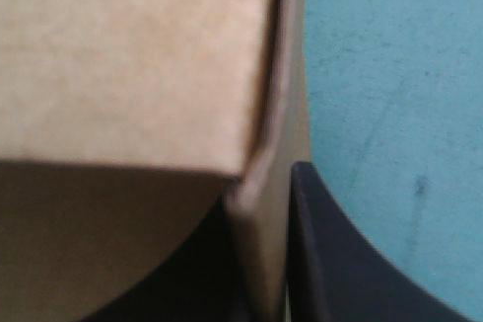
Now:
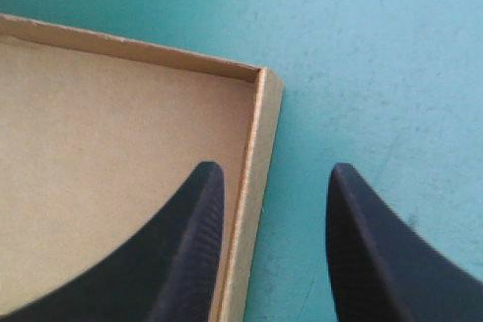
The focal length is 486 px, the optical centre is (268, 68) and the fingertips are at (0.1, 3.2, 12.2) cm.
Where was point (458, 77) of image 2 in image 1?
[475, 18]
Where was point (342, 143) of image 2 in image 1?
[334, 87]
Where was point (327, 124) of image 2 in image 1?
[317, 66]
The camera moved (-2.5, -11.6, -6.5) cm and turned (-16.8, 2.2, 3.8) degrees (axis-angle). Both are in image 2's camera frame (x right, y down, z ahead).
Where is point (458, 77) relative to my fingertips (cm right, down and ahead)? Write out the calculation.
Same point in image 1: (475, 18)
Lens distortion: small
Corrected for the turn = (475, 18) rotated by (16.8, -2.2, -3.8) degrees = (460, -147)
Shift in y = -147 - 77 = -224 px
Pixels from centre = -147 - 68 = -215 px
Depth = (focal length · move down - pixels from centre · move ahead) / shift = (486 · (-11.6) - (-215) · (-6.5)) / (-224) = (-5637.6 - 1397.5) / (-224) = -7035.1 / (-224) = 31.4 cm
Right of the camera = (x - centre x) · depth / focal length = (458 - 268) · 31.4 / 486 = 12.3 cm
Down from the camera = (y - centre y) · depth / focal length = (77 - 68) · 31.4 / 486 = 0.6 cm
From the fingertips = (right, down, depth) - fingertips = (12.3, 0.6, 31.4) - (0.1, 3.2, 12.2) = (12.2, -2.6, 19.2) cm
Would closing now pinch that exact spot? no
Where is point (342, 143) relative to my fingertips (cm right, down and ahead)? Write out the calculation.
Same point in image 1: (334, 87)
Lens distortion: small
Corrected for the turn = (334, 87) rotated by (16.8, -2.2, -3.8) degrees = (313, -62)
Shift in y = -62 - 143 = -205 px
Pixels from centre = -62 - 68 = -130 px
Depth = (focal length · move down - pixels from centre · move ahead) / shift = (486 · (-11.6) - (-130) · (-6.5)) / (-205) = (-5637.6 - 845) / (-205) = -6482.6 / (-205) = 31.6 cm
Right of the camera = (x - centre x) · depth / focal length = (342 - 268) · 31.6 / 486 = 4.8 cm
Down from the camera = (y - centre y) · depth / focal length = (143 - 68) · 31.6 / 486 = 4.9 cm
From the fingertips = (right, down, depth) - fingertips = (4.8, 4.9, 31.6) - (0.1, 3.2, 12.2) = (4.7, 1.7, 19.4) cm
Would closing now pinch that exact spot? no
